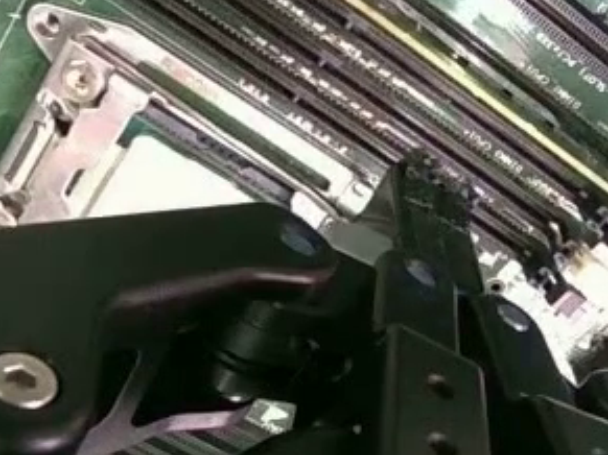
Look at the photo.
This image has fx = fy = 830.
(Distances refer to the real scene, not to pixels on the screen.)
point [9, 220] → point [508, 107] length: 123 mm.
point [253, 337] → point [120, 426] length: 20 mm.
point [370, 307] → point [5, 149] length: 124 mm.
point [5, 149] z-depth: 203 mm.
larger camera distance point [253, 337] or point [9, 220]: Point [9, 220].
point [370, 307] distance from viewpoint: 113 mm.
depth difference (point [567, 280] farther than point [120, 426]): 93 mm.
